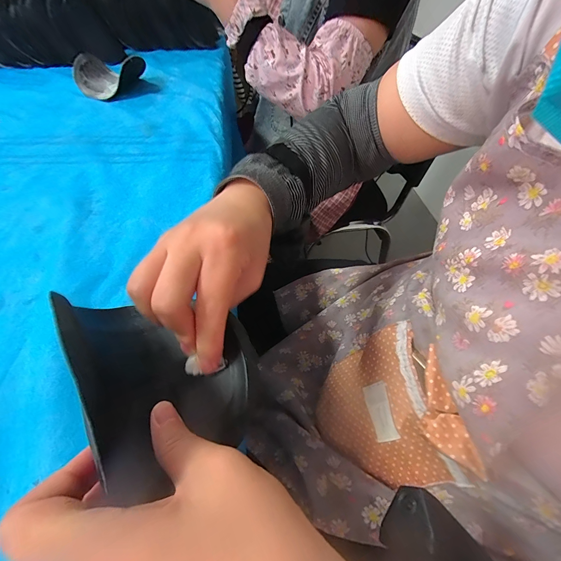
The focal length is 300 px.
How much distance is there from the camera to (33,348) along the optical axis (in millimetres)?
208

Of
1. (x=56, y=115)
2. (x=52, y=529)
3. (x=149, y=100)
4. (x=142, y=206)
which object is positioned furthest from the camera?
(x=149, y=100)

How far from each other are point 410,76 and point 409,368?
0.271m

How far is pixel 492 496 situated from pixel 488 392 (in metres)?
0.125

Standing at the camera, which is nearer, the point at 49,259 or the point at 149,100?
the point at 49,259

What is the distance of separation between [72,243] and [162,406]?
201mm

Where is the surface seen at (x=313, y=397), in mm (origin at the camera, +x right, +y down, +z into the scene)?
(47, 168, 423)

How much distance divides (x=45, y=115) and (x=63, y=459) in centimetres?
52.3

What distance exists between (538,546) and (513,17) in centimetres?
38.8

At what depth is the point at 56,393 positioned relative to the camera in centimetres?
18.5

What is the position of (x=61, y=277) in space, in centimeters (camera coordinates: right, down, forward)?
(-18.3, -0.2, 24.8)

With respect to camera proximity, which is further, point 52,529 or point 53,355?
point 53,355

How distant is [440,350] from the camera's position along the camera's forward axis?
0.780 feet

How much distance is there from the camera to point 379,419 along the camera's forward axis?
0.299 meters

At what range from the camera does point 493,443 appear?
0.539ft

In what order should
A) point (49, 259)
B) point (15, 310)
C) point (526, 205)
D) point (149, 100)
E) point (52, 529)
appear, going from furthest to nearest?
point (149, 100)
point (49, 259)
point (15, 310)
point (526, 205)
point (52, 529)

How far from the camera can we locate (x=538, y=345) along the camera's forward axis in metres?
0.164

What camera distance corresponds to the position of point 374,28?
455mm

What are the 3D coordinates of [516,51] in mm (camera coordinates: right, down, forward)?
(162, -157, 203)

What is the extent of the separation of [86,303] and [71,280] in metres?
0.027

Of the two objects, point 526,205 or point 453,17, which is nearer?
point 526,205

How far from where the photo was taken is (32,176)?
13.89 inches

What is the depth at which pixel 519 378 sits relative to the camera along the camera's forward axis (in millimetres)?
167
